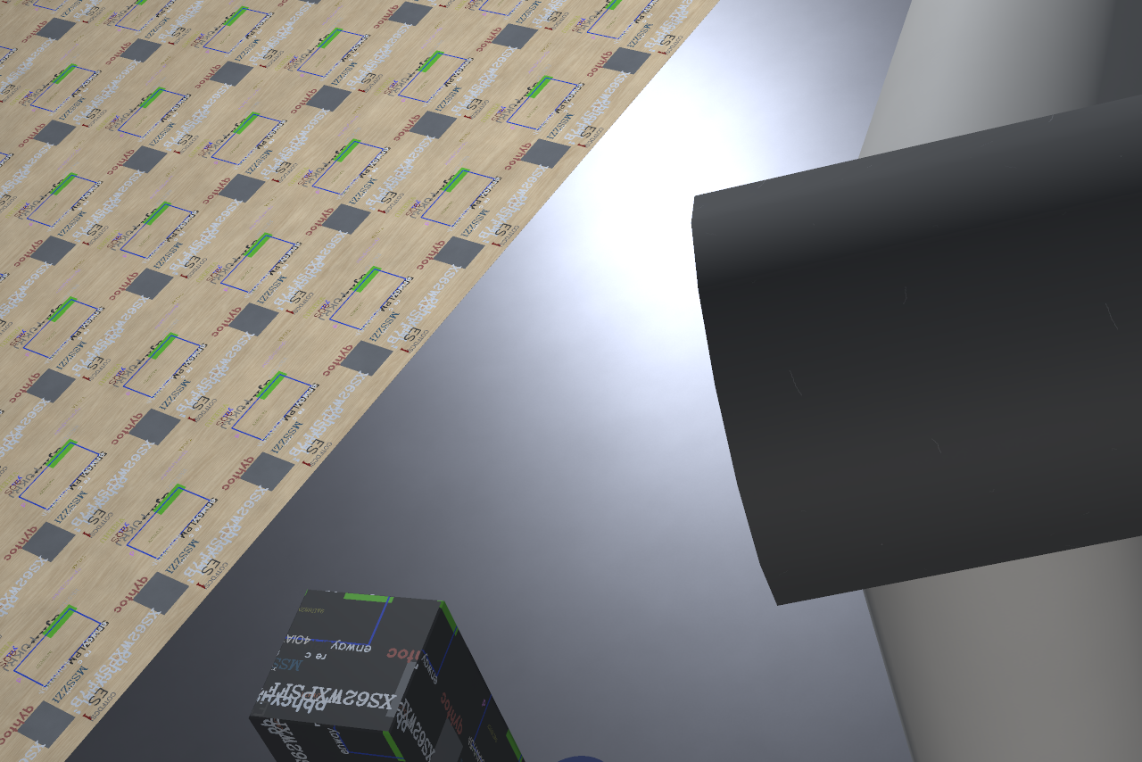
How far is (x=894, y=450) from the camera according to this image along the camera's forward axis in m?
0.47

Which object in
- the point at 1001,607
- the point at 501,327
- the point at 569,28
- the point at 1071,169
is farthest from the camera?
the point at 569,28

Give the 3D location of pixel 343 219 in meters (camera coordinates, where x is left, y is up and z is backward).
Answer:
(0.295, 0.209, -2.795)

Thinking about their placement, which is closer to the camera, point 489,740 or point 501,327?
point 489,740

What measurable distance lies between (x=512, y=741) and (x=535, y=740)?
0.432ft

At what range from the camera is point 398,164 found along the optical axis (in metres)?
2.85

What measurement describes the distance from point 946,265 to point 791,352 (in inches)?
1.53

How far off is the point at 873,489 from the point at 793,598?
42mm

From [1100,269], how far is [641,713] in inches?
26.78

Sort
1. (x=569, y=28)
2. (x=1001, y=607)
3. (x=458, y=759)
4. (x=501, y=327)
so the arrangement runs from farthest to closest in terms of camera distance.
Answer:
(x=569, y=28) > (x=501, y=327) > (x=458, y=759) > (x=1001, y=607)

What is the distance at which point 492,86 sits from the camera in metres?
2.91

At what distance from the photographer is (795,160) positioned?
1381 mm

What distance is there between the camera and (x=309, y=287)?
271.9 centimetres

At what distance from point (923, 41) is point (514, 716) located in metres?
0.63

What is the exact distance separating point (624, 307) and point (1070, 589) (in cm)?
81.0

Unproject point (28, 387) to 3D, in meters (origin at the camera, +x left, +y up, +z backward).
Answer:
(0.689, -0.009, -2.733)

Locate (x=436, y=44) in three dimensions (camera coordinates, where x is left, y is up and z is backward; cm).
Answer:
(18.8, 47.1, -301.2)

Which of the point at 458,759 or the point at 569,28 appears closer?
the point at 458,759

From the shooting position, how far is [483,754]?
961mm

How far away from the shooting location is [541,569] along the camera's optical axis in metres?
1.20

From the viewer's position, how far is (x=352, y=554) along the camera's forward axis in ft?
4.09

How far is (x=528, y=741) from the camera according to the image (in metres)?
1.12

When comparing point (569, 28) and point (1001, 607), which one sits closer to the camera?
point (1001, 607)
